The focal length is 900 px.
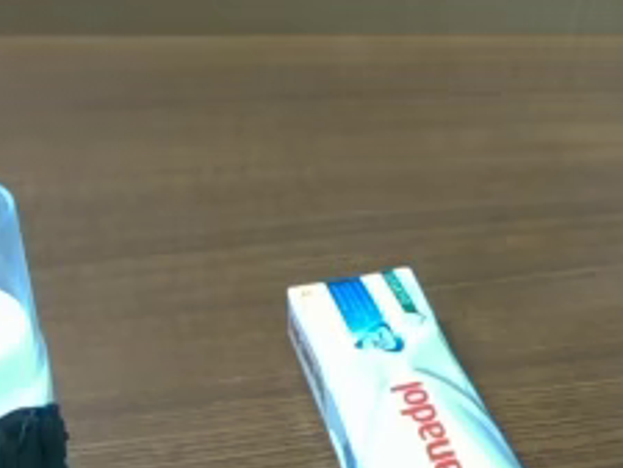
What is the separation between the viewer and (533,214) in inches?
17.43

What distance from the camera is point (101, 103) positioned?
53.4 cm

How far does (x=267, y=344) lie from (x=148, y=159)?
0.155 meters

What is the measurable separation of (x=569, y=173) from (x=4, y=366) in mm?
334

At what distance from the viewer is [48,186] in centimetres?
46.5

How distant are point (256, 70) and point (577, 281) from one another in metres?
0.263

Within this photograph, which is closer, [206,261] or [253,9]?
[206,261]

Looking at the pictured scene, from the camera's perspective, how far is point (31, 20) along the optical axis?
601 mm

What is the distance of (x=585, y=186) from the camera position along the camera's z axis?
464 mm

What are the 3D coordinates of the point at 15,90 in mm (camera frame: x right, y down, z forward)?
(-163, -83, 548)

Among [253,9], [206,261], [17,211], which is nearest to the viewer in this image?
[206,261]

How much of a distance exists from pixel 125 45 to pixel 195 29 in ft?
0.146

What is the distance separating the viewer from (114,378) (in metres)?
0.362

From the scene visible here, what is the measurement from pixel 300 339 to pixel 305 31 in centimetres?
31.8

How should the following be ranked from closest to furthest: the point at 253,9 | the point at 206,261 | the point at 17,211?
the point at 206,261
the point at 17,211
the point at 253,9

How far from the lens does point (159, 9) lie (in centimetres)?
60.1

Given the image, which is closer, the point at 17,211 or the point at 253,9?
the point at 17,211

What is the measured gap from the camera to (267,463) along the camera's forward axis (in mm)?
325

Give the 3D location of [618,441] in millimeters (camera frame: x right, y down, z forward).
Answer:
(112, 77, 324)

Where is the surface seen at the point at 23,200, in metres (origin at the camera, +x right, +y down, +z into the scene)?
(-0.130, -0.017, 0.456)

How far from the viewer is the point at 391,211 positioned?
1.466 ft

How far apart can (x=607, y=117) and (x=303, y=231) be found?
0.703ft
